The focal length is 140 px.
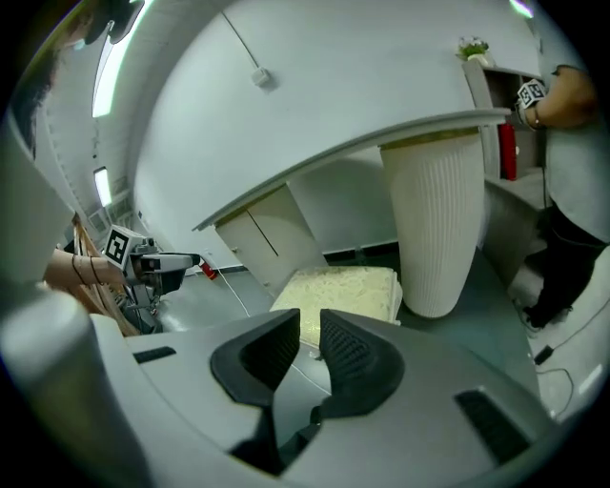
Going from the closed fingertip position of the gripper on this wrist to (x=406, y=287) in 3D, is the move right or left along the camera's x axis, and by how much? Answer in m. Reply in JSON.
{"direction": "right", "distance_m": 0.436}

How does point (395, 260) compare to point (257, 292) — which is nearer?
point (395, 260)

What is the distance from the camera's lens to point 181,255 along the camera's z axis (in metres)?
0.22

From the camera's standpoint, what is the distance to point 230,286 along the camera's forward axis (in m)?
1.58

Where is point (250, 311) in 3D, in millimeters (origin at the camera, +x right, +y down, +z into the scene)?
(-502, 611, 1156)

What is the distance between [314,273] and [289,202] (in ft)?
1.02

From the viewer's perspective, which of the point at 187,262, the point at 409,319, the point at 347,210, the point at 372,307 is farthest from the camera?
the point at 347,210

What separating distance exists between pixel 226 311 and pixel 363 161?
1.69 m

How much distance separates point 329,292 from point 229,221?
0.43m

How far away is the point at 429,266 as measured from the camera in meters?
0.38

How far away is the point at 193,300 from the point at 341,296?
2.26m

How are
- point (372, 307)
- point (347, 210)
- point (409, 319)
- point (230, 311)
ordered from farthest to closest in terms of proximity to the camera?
point (230, 311) > point (347, 210) > point (409, 319) > point (372, 307)

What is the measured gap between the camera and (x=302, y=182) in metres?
0.84

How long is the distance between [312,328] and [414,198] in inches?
16.54

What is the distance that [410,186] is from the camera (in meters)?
0.30

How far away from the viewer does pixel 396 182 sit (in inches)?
13.24

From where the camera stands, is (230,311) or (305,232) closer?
(305,232)

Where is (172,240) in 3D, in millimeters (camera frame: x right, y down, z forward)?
(-2345, -28, 1987)

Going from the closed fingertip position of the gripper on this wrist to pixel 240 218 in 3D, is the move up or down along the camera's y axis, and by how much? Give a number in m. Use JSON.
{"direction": "up", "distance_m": 0.139}

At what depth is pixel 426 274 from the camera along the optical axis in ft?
1.31

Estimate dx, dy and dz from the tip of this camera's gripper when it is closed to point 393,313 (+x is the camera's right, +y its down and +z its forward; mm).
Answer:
(207, 112, 179)

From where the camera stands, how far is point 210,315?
4.262ft

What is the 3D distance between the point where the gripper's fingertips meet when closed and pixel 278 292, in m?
0.61

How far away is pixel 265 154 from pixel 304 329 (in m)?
0.44

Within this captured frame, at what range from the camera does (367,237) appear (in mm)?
947

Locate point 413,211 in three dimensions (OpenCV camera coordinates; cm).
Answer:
(29.4, -8.6, 34.2)

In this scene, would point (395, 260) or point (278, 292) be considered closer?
point (278, 292)
